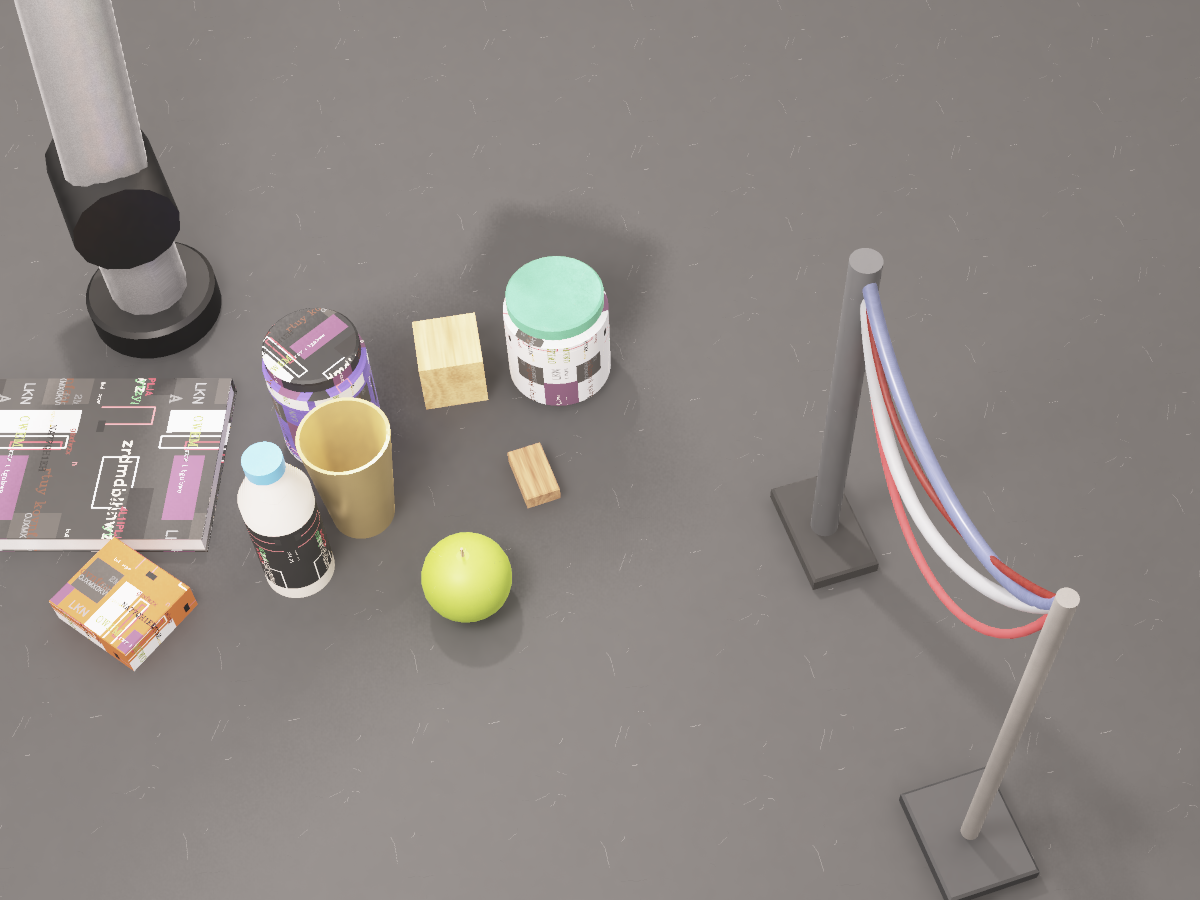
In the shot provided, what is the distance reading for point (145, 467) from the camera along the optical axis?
134.8cm

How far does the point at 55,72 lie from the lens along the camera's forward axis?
3.938 feet

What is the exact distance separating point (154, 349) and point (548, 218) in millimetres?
376

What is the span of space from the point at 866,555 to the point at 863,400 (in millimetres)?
164

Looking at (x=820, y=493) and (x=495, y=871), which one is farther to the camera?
(x=820, y=493)

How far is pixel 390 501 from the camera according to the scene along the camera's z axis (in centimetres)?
130.9

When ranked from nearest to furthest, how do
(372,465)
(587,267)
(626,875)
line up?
1. (626,875)
2. (372,465)
3. (587,267)

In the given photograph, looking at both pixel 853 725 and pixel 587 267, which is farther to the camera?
pixel 587 267

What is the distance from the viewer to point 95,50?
3.920ft

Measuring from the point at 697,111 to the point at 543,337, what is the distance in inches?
15.37

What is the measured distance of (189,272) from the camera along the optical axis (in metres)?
1.448

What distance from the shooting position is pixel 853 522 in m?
1.304

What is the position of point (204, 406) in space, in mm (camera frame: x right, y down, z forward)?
(-335, -37, 1381)

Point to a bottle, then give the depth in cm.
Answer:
(284, 523), 120.8 cm

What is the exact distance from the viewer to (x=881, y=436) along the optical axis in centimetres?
109.4

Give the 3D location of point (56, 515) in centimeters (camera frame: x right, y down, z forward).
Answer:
(-44.0, 5.3, 132.3)

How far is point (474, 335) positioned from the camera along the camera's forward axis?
54.08 inches

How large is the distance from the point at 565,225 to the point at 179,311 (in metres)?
0.357
